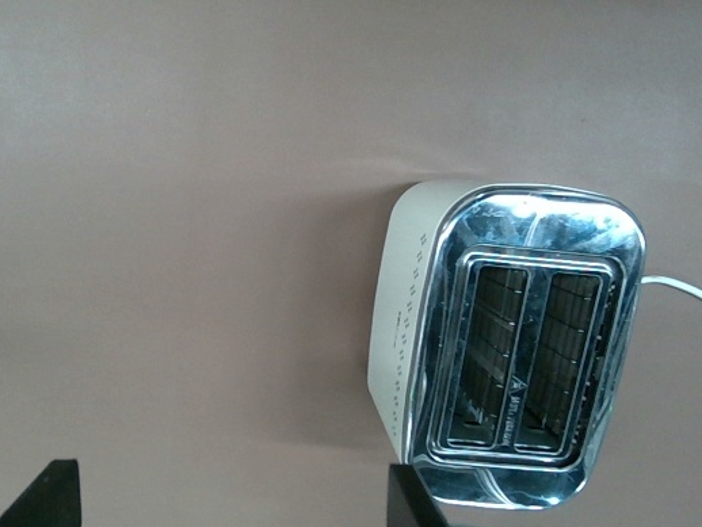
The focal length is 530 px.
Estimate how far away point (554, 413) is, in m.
0.404
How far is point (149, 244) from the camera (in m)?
0.536
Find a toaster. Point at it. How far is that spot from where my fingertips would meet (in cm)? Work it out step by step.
Where the fingertips would meet: at (239, 474), depth ≈ 16.4 cm
Toaster: at (508, 282), depth ≈ 38.4 cm
Ahead = object depth - fingertip depth = 38.4 - 16.4 = 22.0 cm
Right of the fingertips ≈ 18.4 cm
Down from the fingertips ≈ -6.1 cm
Total distance = √(ahead² + right² + down²) = √(22.0² + 18.4² + (-6.1)²) = 29.3 cm
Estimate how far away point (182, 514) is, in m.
0.599
